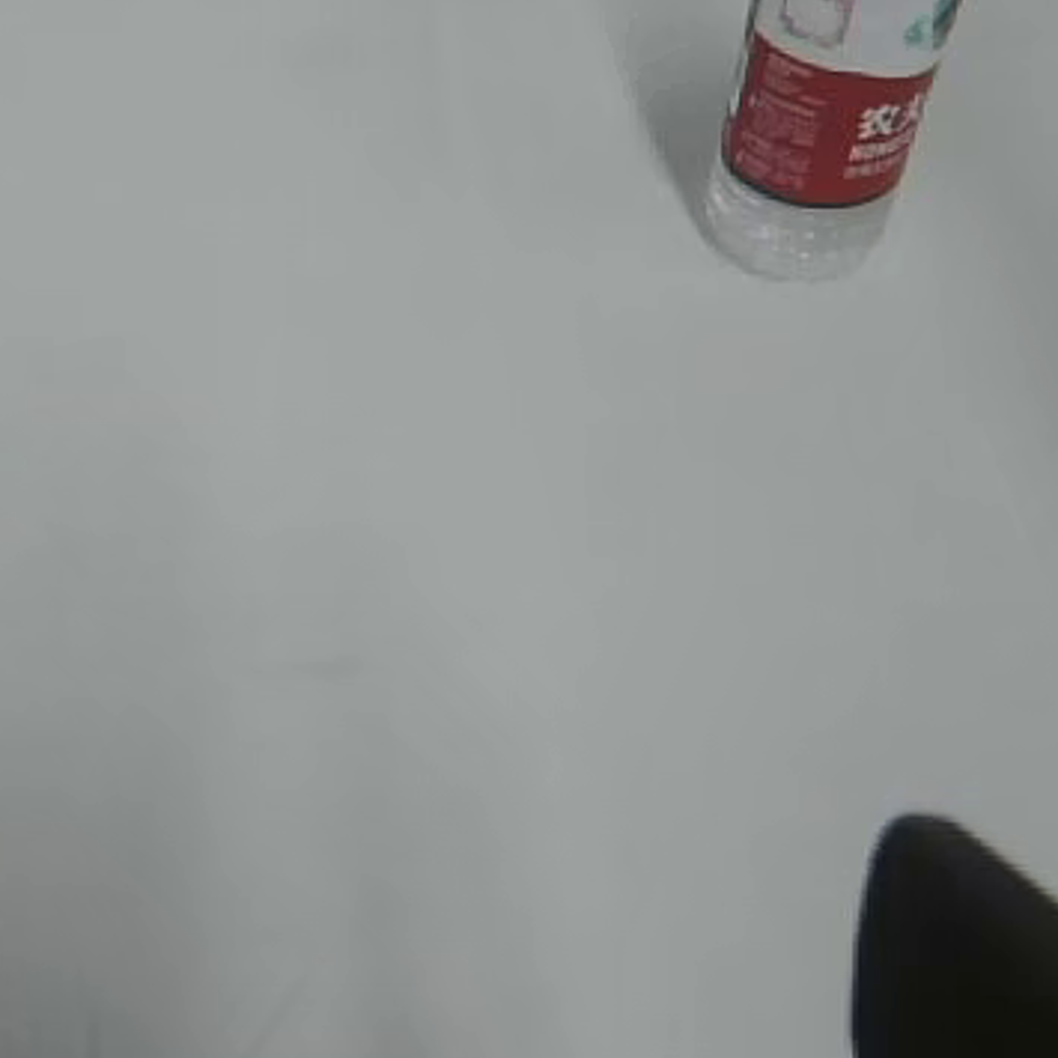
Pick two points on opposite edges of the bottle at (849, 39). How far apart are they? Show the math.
Actual size: about 5.3 cm
Edges: (750, 18), (937, 59)
Size in pixels = sqrt((937 - 750)^2 + (59 - 18)^2) = 191 px
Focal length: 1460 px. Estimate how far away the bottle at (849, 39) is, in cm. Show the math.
Distance = focal length * actual size / size in pixels = 1460 * 5.3 / 191 = 40.5 cm
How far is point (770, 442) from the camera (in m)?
0.43
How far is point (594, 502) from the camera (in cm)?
41.8
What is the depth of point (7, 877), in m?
0.34
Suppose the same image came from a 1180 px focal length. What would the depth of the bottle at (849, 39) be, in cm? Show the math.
Distance = focal length * actual size / size in pixels = 1180 * 5.3 / 191 = 32.7 cm
